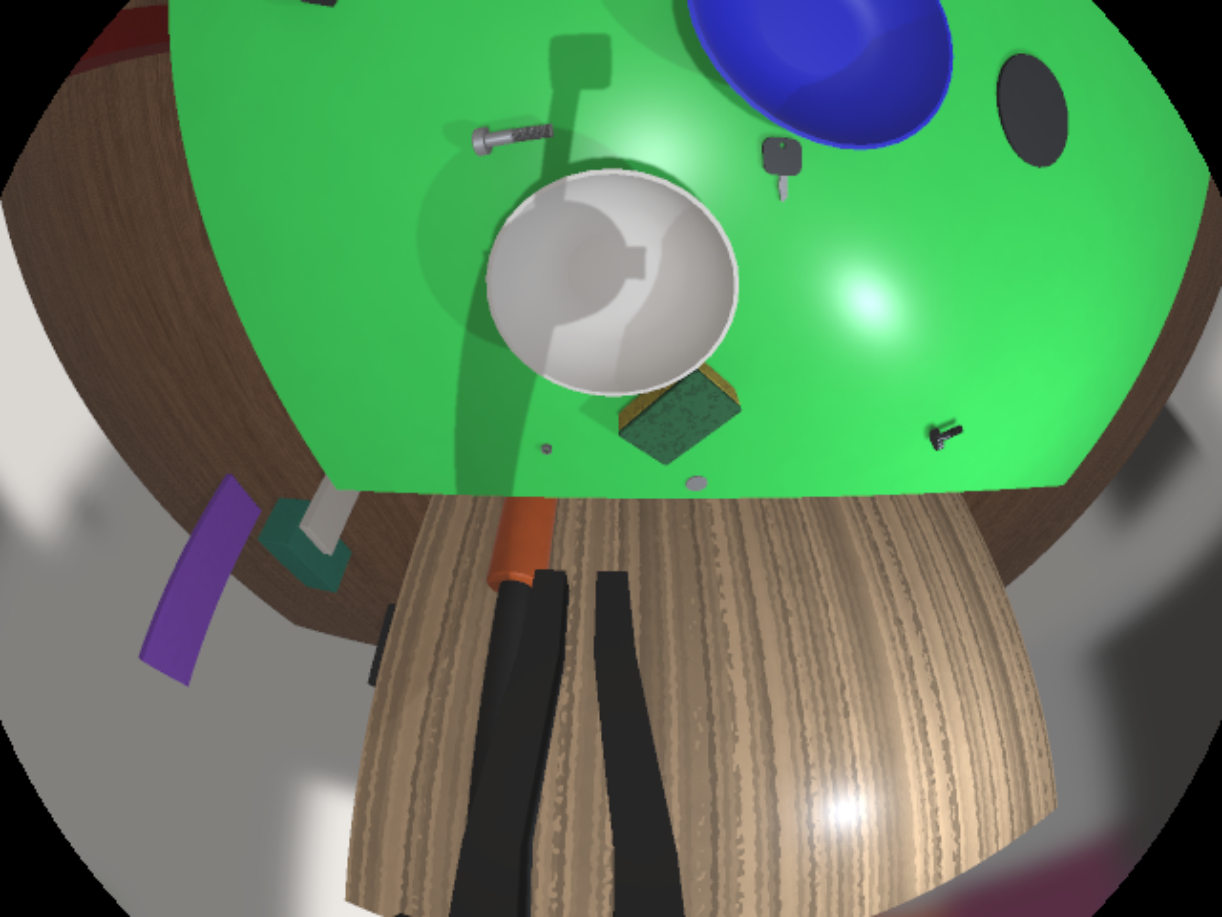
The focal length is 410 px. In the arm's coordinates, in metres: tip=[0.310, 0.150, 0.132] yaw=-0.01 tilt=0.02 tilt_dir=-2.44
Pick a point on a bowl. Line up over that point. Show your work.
Bowl: pixel (611, 283)
Going straight down, the gripper lands at: (606, 286)
Offset right in the picture ≈ 0.004 m
Offset up in the picture ≈ 0.002 m
Picture right, in the arm's axes = (cos(yaw), sin(yaw)) = (cos(-0.01), sin(-0.01)) = (1.000, -0.010)
Picture up, in the arm's axes = (-sin(yaw), cos(yaw)) = (0.010, 1.000)
Move = offset right × picture right + offset up × picture up = 0.004 × (1.000, -0.010) + 0.002 × (0.010, 1.000) = (0.004, 0.002) m
New position = tip + move = (0.310, 0.150) + (0.004, 0.002) = (0.314, 0.152) m
Distance to move = √(0.004² + 0.002²) = 0.004 m
Lined up before the move (within 0.02 m)? 0.004 < 0.02, so yes
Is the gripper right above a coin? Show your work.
Coin: pixel (695, 484)
Going straight down, the gripper lands at: (606, 286)
Offset right in the picture ≈ 0.092 m
Offset up in the picture ≈ -0.213 m
Picture right, in the arm's axes = (cos(yaw), sin(yaw)) = (cos(-0.01), sin(-0.01)) = (1.000, -0.010)
Picture up, in the arm's axes = (-sin(yaw), cos(yaw)) = (0.010, 1.000)
Move = offset right × picture right + offset up × picture up = 0.092 × (1.000, -0.010) + (-0.213) × (0.010, 1.000) = (0.090, -0.214) m
New position = tip + move = (0.310, 0.150) + (0.090, -0.214) = (0.400, -0.064) m
Distance to move = √(0.090² + (-0.214)²) = 0.232 m
Lined up (within 0.02 m)? 0.232 ≥ 0.02, so no
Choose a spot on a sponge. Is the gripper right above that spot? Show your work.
Sponge: pixel (678, 415)
Going straight down, the gripper lands at: (606, 286)
Offset right in the picture ≈ 0.057 m
Offset up in the picture ≈ -0.096 m
Picture right, in the arm's axes = (cos(yaw), sin(yaw)) = (cos(-0.01), sin(-0.01)) = (1.000, -0.010)
Picture up, in the arm's axes = (-sin(yaw), cos(yaw)) = (0.010, 1.000)
Move = offset right × picture right + offset up × picture up = 0.057 × (1.000, -0.010) + (-0.096) × (0.010, 1.000) = (0.056, -0.097) m
New position = tip + move = (0.310, 0.150) + (0.056, -0.097) = (0.366, 0.053) m
Distance to move = √(0.056² + (-0.097)²) = 0.112 m
Lined up (within 0.02 m)? 0.112 ≥ 0.02, so no
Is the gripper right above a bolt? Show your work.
Bolt: pixel (489, 140)
Going straight down, the gripper lands at: (606, 286)
Offset right in the picture ≈ -0.069 m
Offset up in the picture ≈ 0.109 m
Picture right, in the arm's axes = (cos(yaw), sin(yaw)) = (cos(-0.01), sin(-0.01)) = (1.000, -0.010)
Picture up, in the arm's axes = (-sin(yaw), cos(yaw)) = (0.010, 1.000)
Move = offset right × picture right + offset up × picture up = -0.069 × (1.000, -0.010) + 0.109 × (0.010, 1.000) = (-0.068, 0.110) m
New position = tip + move = (0.310, 0.150) + (-0.068, 0.110) = (0.242, 0.260) m
Distance to move = √((-0.068)² + 0.110²) = 0.129 m
Lined up (within 0.02 m)? 0.129 ≥ 0.02, so no
